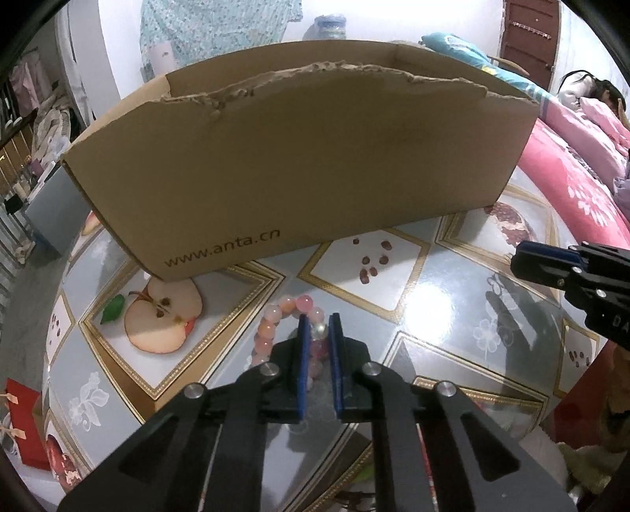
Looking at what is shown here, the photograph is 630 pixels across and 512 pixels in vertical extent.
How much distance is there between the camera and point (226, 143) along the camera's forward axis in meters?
0.084

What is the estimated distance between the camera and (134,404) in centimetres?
10.0

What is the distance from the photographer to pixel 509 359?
0.107 meters

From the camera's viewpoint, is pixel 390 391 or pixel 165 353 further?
pixel 165 353

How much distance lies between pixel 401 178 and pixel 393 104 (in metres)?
0.050

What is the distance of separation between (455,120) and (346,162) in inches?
2.68

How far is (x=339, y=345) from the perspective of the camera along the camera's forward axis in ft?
0.303

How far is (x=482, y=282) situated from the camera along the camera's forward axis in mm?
139

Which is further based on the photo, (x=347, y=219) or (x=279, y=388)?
(x=347, y=219)

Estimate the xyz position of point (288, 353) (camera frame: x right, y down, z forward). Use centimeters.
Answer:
(-1.1, 3.5, 9.2)

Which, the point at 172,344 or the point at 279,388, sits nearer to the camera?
the point at 279,388

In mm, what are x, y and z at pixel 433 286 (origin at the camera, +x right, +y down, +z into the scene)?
(74, 13, 140)

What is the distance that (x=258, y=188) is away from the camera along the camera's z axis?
0.360 ft

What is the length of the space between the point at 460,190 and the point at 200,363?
20.8cm

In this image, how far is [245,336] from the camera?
0.418 feet

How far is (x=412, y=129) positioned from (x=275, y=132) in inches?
2.67

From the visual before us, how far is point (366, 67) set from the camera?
2.77 inches
